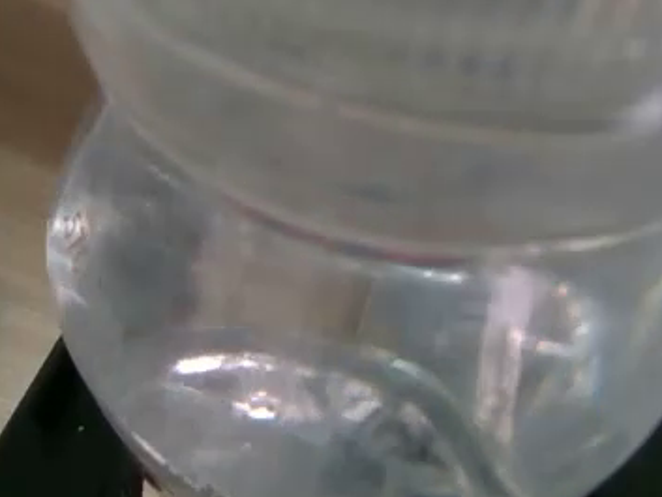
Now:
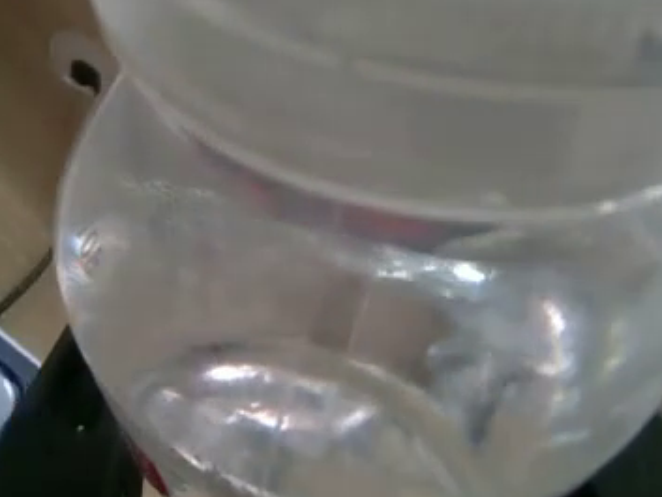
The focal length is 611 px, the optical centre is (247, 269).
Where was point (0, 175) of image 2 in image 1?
out of view
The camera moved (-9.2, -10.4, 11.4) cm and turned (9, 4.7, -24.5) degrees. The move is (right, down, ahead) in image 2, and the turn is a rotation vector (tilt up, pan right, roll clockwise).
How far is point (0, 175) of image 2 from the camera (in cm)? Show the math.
In image 1: out of view, so can't triangulate
Depth ≈ 36.3 cm
